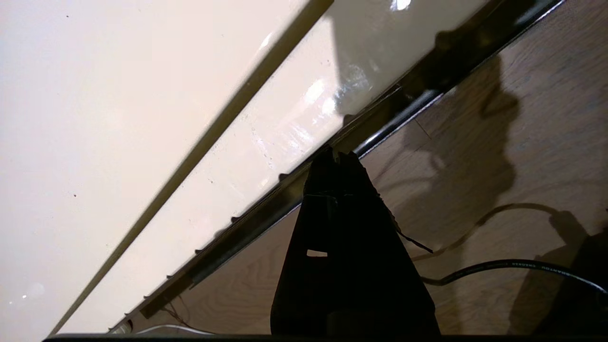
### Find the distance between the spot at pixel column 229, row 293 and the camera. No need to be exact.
About 74 cm.

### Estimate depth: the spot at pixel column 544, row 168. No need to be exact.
About 46 cm.

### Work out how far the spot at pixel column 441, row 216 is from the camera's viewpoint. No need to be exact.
About 53 cm.

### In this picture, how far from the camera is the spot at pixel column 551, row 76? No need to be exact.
About 43 cm.

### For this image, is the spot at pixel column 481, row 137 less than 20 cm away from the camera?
No.

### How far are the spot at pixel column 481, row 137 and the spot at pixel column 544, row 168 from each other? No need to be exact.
About 10 cm.

